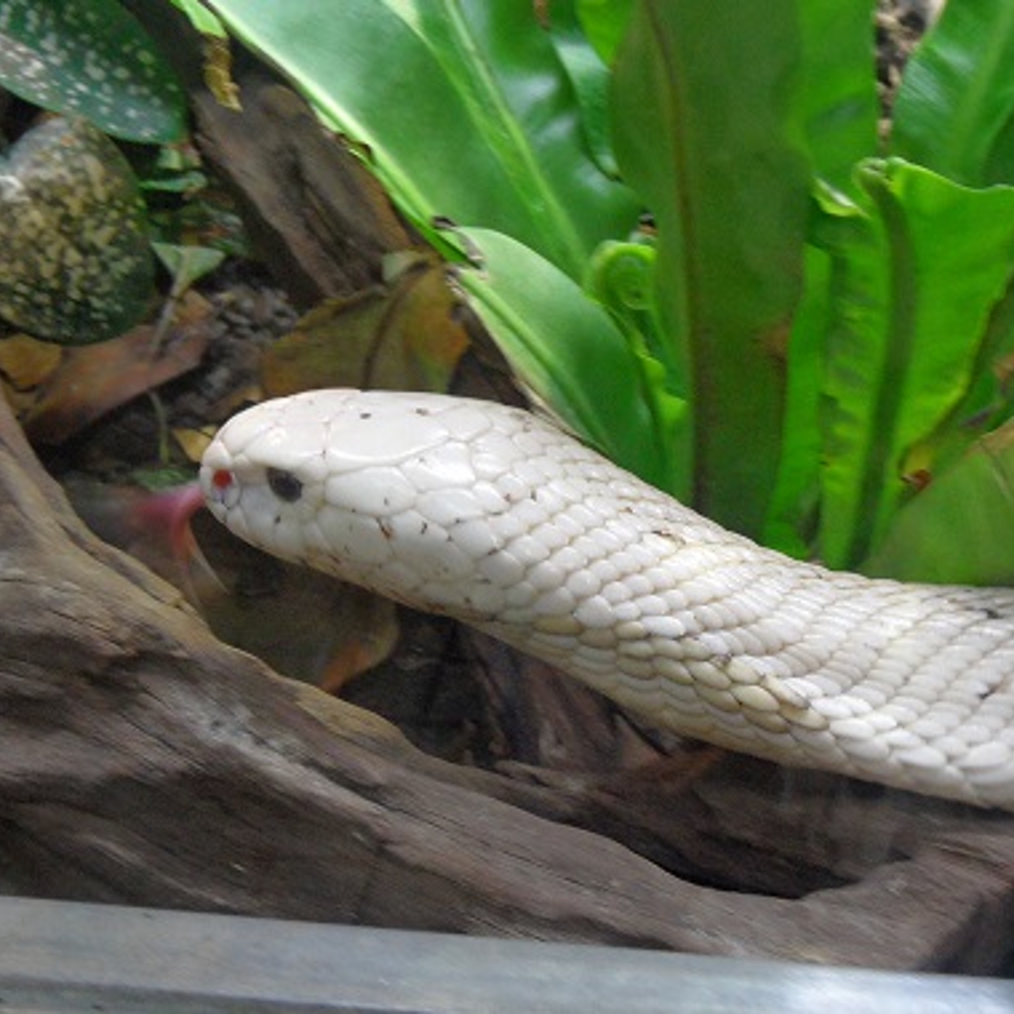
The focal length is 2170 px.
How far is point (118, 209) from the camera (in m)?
0.53
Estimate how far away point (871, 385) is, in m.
0.44
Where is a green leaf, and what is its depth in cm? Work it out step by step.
Pixel: (897, 332)
Opposite edges: (839, 567), (940, 177)
Size in the image = √((940 - 839)² + (567 - 177)²) = 403 px
True size ≈ 8.0 cm
Distance = focal length × true size / size in the image = 2170 × 8.0 / 403 = 43.1 cm
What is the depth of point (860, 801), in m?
0.42
